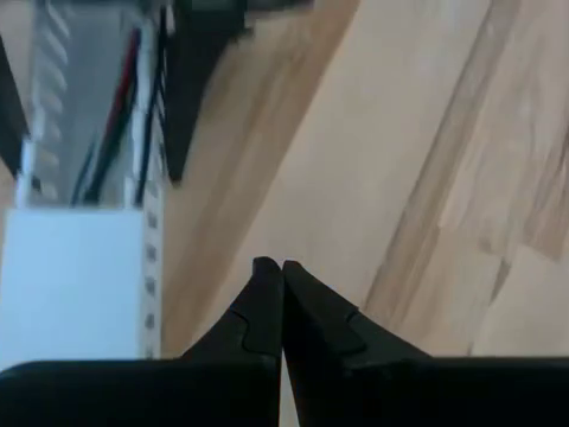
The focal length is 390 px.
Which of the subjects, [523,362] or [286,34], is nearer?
[523,362]

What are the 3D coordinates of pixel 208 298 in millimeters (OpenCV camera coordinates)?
(-37, 41, 185)

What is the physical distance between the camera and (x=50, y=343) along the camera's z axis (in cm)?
11.8

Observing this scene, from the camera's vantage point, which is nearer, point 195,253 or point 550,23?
point 195,253

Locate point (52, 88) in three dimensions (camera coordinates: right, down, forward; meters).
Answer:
(-0.103, -0.056, 0.163)

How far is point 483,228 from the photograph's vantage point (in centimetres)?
21.3

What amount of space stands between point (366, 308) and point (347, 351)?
139 millimetres

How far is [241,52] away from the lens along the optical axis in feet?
0.702

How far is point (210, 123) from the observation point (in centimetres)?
20.3

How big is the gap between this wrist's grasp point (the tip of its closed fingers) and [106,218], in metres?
0.069

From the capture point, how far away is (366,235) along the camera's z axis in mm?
203

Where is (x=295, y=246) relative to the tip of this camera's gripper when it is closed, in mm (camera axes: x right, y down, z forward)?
(5, -2, 87)

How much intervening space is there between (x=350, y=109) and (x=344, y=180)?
1.61 inches

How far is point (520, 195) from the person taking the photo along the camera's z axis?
22.0 centimetres

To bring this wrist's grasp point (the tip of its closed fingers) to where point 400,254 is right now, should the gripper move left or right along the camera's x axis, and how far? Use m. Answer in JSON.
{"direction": "right", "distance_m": 0.058}

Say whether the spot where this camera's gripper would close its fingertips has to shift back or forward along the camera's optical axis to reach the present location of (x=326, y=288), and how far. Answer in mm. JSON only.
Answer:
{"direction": "back", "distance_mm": 22}

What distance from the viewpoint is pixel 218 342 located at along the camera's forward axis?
0.062 metres

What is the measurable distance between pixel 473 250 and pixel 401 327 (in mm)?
56

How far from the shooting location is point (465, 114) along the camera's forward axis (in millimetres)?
225

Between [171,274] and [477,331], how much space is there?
0.505 ft

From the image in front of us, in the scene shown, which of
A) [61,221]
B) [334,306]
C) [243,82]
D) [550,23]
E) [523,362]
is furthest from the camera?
[550,23]

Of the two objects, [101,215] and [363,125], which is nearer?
[101,215]

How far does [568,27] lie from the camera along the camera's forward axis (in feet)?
0.811

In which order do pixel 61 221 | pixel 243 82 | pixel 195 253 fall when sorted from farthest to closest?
pixel 243 82 → pixel 195 253 → pixel 61 221

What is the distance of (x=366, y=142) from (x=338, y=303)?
0.148 meters

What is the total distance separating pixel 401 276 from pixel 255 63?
13.8cm

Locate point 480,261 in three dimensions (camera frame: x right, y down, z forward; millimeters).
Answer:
(100, 25, 209)
